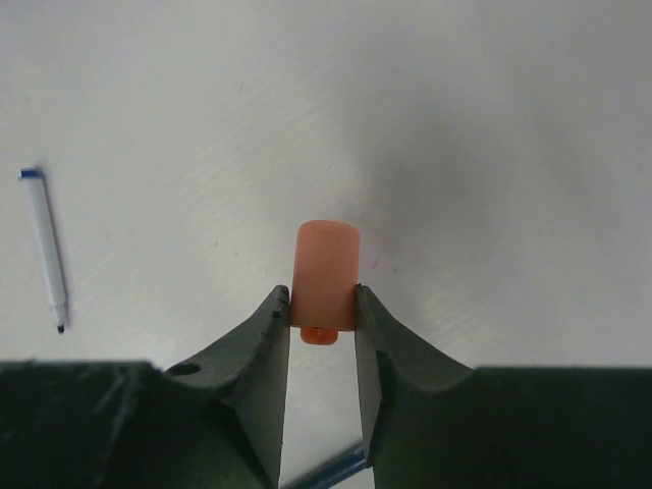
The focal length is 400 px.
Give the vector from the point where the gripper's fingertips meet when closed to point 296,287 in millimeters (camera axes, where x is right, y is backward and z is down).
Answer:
(-9, 9, -3)

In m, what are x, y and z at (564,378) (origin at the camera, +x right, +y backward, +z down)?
(0.020, -0.034, 0.011)

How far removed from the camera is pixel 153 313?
208 millimetres

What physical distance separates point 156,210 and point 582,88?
0.200 meters

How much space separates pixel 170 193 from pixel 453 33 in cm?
14.9

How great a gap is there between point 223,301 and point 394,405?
154 mm

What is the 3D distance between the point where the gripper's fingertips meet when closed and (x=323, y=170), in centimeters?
6.3

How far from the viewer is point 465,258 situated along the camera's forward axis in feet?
0.584

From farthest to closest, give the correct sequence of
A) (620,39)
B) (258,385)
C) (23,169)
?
(23,169)
(620,39)
(258,385)

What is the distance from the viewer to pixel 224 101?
0.610 feet

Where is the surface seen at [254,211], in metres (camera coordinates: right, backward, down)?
(-0.035, -0.191, -0.017)

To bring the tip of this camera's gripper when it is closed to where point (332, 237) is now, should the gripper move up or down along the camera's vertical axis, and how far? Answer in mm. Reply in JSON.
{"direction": "up", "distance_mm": 21}

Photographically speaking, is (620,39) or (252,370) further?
(620,39)

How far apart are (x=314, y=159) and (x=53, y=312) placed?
6.39 inches

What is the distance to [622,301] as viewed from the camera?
170 millimetres

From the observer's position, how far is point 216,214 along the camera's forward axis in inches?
7.65

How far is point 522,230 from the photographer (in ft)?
0.565

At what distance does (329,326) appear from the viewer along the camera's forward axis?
135mm

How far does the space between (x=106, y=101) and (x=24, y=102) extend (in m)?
0.047

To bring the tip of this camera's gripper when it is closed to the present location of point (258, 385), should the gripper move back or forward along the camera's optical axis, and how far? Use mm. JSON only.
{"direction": "back", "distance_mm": 77}

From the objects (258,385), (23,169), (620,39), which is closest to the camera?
(258,385)

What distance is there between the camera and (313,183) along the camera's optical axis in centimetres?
18.4

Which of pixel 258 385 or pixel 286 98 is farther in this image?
pixel 286 98

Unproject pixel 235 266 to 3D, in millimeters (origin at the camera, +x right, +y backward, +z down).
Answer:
(-45, -196, 9)

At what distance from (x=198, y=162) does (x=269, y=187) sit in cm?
3.8

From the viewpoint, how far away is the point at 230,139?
0.617 ft
